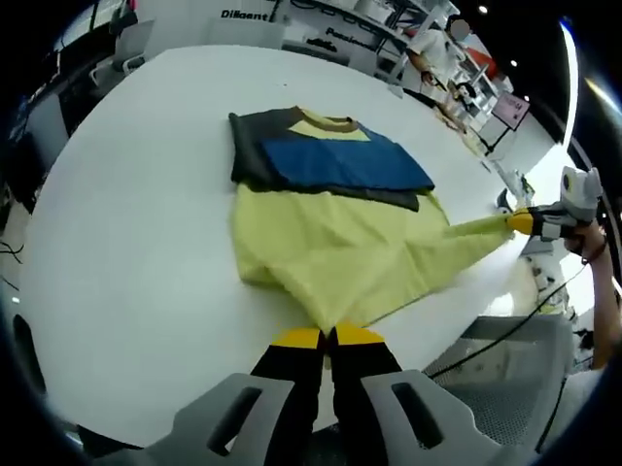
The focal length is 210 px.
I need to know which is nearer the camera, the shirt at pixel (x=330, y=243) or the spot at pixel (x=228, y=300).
the spot at pixel (x=228, y=300)

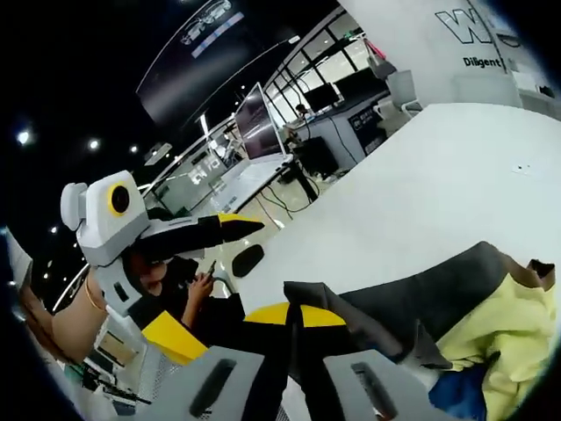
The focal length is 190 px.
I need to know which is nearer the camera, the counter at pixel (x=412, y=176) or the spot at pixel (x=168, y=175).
the counter at pixel (x=412, y=176)

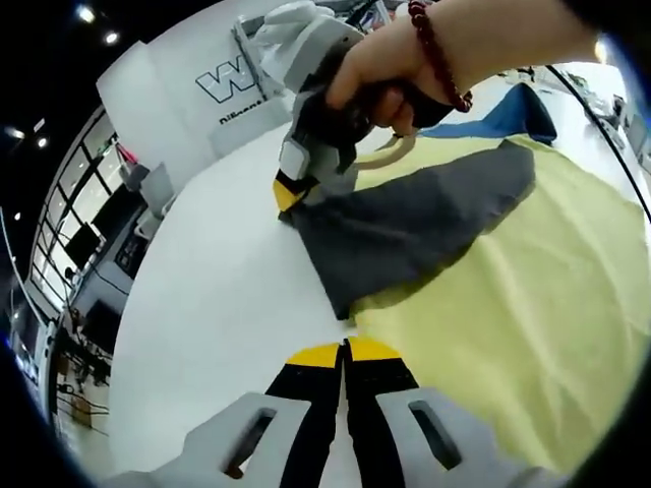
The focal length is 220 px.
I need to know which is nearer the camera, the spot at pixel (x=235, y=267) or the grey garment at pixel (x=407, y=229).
the grey garment at pixel (x=407, y=229)

